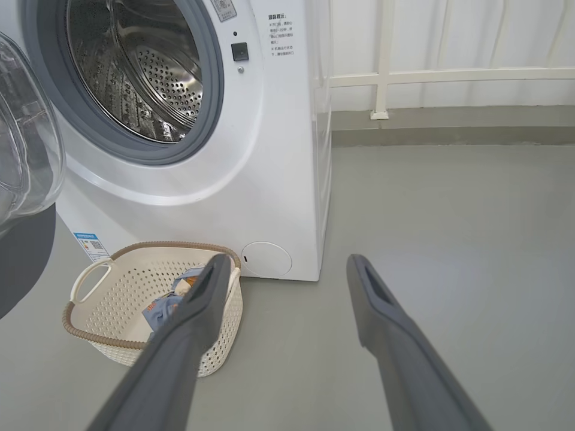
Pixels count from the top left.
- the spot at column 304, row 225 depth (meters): 0.521
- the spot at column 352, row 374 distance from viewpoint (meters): 0.474
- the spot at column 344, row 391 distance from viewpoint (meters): 0.454
